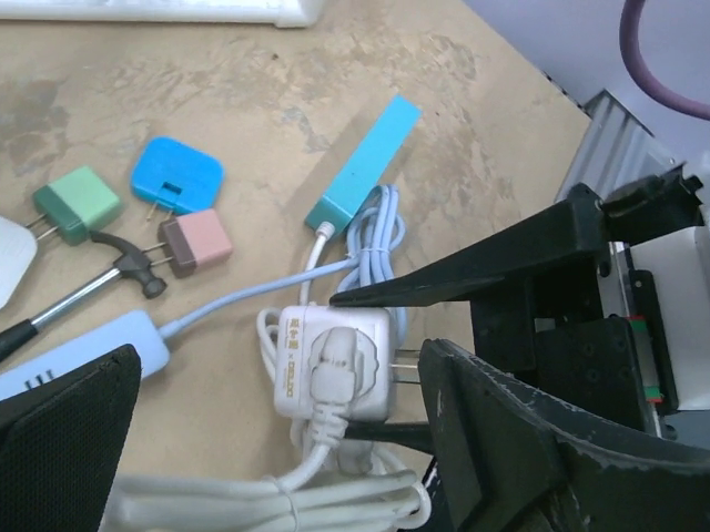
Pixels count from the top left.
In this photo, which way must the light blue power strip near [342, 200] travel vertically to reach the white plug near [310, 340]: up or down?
Down
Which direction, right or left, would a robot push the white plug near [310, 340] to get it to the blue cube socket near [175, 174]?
Left
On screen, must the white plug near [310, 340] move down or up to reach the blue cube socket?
Up
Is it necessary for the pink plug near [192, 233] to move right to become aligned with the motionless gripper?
Yes
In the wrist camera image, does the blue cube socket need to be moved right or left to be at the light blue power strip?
Right
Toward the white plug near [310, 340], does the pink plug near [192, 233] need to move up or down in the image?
Down
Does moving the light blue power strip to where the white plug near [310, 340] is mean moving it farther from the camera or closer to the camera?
Closer
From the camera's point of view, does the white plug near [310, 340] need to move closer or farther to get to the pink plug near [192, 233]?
Farther
